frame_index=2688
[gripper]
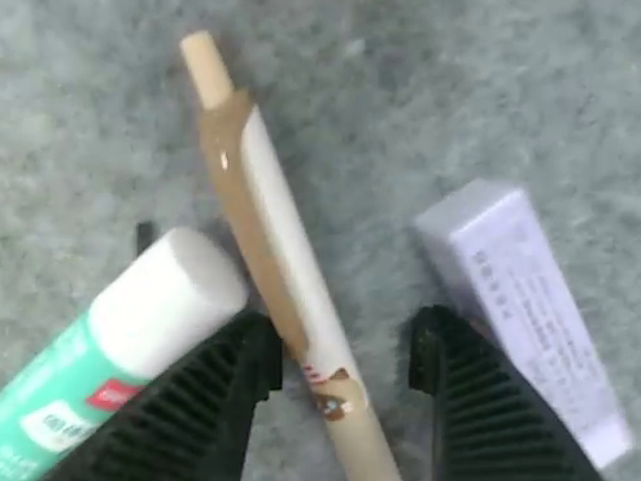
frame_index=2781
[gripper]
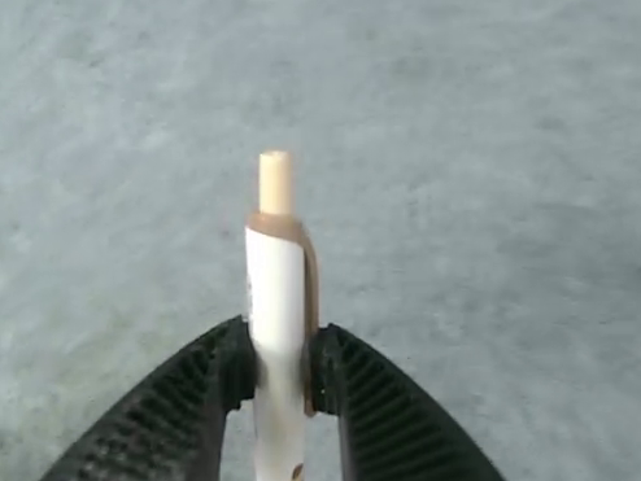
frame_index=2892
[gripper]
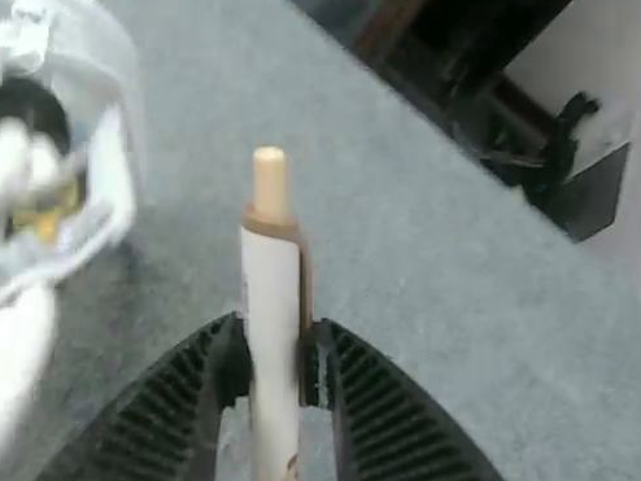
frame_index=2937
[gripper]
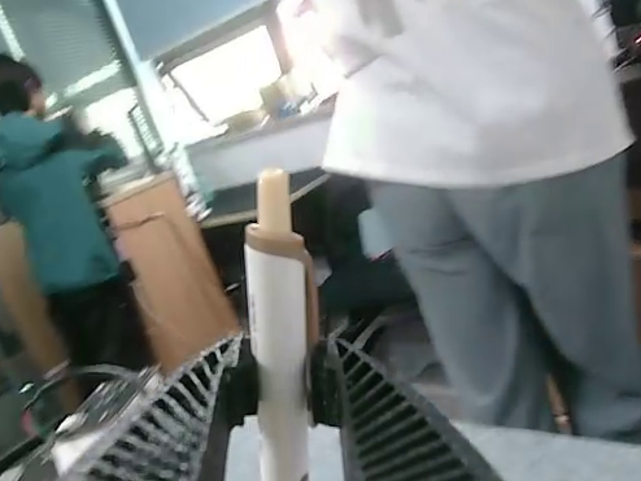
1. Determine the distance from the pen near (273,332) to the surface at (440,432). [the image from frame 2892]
4.4 centimeters
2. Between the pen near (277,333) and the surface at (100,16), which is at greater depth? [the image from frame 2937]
The surface at (100,16)
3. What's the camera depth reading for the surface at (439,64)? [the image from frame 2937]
63.4 centimeters
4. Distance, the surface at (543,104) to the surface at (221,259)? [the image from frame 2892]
155.3 centimeters
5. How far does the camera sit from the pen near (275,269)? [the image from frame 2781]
12.2 centimeters
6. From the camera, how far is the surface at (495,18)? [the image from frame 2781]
27.0 centimeters
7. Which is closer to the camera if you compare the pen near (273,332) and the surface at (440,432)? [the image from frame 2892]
The surface at (440,432)
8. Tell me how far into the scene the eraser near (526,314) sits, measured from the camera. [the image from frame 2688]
12.3 centimeters
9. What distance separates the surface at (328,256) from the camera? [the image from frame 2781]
25.7 centimeters
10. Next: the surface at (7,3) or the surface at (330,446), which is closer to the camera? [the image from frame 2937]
The surface at (330,446)
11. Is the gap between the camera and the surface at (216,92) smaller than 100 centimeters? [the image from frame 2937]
No
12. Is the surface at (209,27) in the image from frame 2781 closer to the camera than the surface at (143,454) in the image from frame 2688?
No
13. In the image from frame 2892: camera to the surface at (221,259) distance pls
39.4 centimeters
